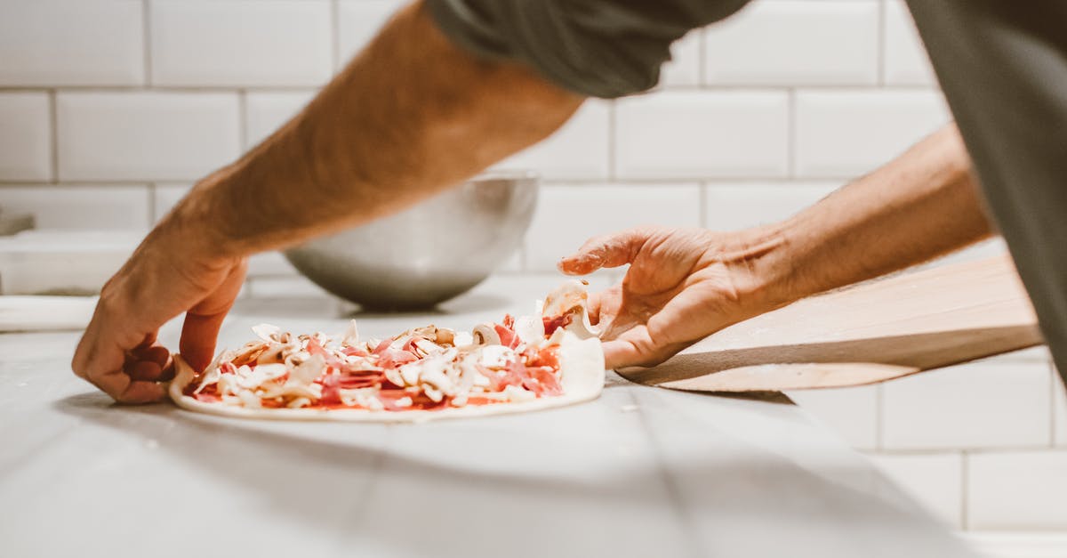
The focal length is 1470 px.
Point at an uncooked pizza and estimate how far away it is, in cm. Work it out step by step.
Position in the image: (406, 371)
Opposite edges: (170, 391), (602, 351)
Size in pixels = √((602 − 170)² + (391 − 351)²) = 434 px
Physical size ≈ 31.3 cm
Distance from the camera = focal length × physical size ÷ size in pixels = 1470 × 31.3 ÷ 434 = 106.0 cm
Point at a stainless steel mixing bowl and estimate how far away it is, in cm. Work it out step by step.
Position in the image: (426, 246)
Opposite edges: (315, 282), (534, 206)
Size in pixels = √((534 − 315)² + (282 − 206)²) = 232 px
Physical size ≈ 21.8 cm
Distance from the camera = focal length × physical size ÷ size in pixels = 1470 × 21.8 ÷ 232 = 138.1 cm
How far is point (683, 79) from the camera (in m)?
1.66
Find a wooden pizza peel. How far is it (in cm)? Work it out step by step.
Position in the image: (861, 333)
Opposite edges: (628, 377), (1028, 301)
Size in pixels = √((1028 − 628)² + (377 − 301)²) = 407 px
Physical size ≈ 31.6 cm
Distance from the camera = focal length × physical size ÷ size in pixels = 1470 × 31.6 ÷ 407 = 114.1 cm
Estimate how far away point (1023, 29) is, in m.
0.80
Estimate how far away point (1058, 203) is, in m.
0.80
